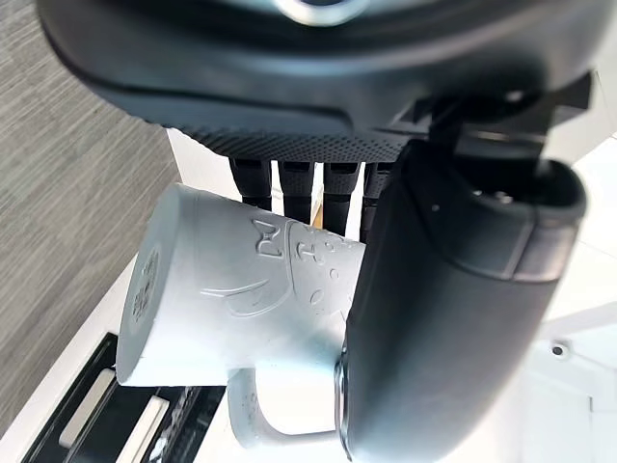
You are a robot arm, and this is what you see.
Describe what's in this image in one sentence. A black robotic hand is next to a tilted white mug with raised lettering on its side, with a white surface, a grey streaked area and some black and white items behind it.
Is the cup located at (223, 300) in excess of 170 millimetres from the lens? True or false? False
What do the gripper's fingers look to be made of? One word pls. Plastic
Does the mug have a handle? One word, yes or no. Yes
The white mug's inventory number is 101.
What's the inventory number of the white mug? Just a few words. Inventory number 101
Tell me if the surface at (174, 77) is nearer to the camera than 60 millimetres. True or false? True
